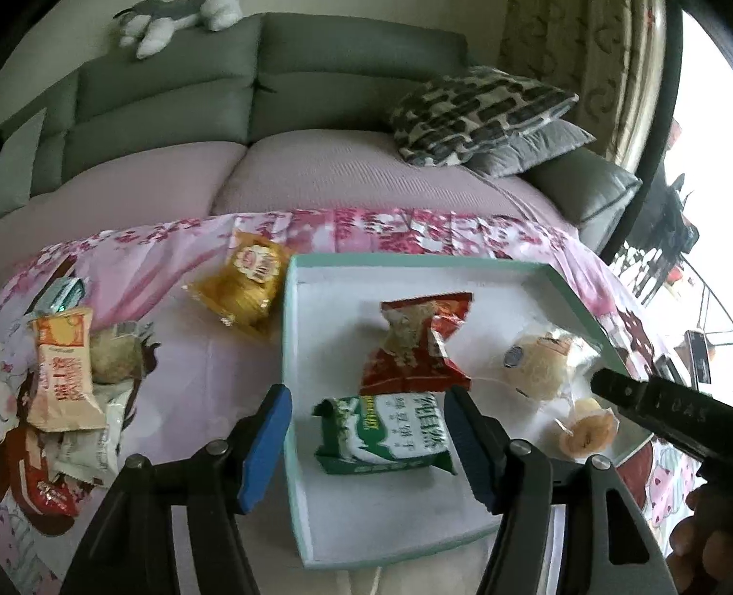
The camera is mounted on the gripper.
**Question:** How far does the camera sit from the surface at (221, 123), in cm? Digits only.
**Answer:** 72.3

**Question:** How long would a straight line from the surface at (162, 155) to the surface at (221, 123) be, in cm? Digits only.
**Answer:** 22.9

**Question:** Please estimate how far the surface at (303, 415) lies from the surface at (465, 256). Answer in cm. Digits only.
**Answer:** 21.4

